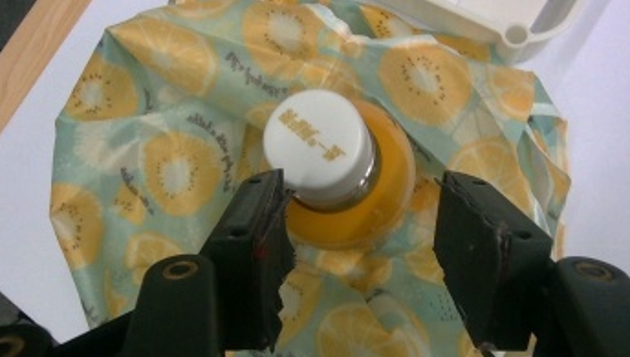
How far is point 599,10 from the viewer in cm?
26.5

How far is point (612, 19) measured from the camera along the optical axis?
0.26m

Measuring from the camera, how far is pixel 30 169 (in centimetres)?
32.9

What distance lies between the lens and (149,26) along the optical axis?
201 mm

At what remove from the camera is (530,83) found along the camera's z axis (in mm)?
203

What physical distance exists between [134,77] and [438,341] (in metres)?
0.21

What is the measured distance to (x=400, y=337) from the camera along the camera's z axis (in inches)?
6.37

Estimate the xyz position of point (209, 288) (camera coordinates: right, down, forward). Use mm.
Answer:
(-18, 18, 66)

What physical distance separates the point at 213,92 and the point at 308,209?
0.11 meters

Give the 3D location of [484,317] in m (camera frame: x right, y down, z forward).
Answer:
(0.034, 0.028, 0.078)

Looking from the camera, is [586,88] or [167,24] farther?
[586,88]

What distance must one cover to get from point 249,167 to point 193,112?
0.06 metres

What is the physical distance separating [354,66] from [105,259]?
0.18 metres

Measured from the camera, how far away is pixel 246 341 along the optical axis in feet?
0.26

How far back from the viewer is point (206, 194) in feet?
0.75

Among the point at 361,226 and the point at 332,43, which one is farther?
the point at 332,43

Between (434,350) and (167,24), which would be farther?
(167,24)

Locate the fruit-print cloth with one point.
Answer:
(165, 154)
